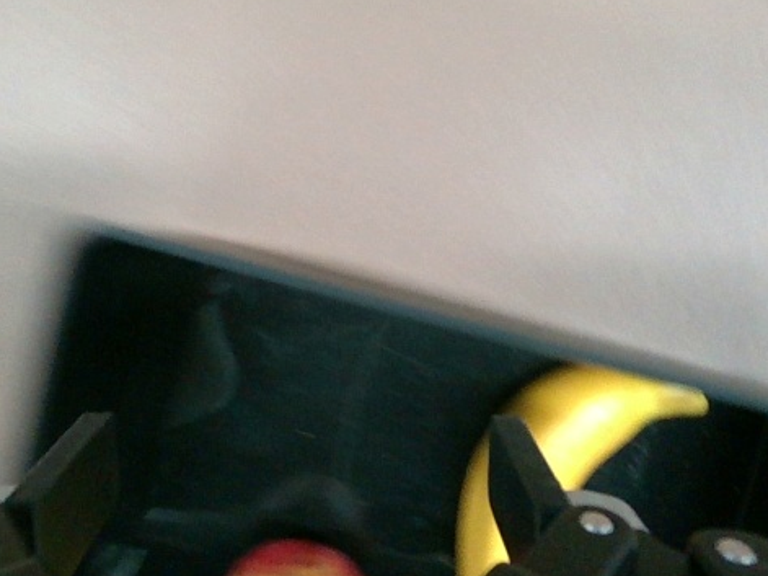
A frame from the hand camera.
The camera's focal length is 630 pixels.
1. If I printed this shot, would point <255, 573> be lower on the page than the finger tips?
Yes.
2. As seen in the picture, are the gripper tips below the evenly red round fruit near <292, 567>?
No.
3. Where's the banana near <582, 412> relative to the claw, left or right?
Right.
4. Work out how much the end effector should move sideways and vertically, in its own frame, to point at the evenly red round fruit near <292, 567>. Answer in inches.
0.4 in to the left, 3.9 in down.
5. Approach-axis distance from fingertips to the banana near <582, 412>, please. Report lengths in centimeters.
About 11.1 cm.
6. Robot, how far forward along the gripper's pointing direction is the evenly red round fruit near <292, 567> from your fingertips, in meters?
About 0.097 m.
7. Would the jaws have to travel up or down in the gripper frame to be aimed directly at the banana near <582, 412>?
Down.
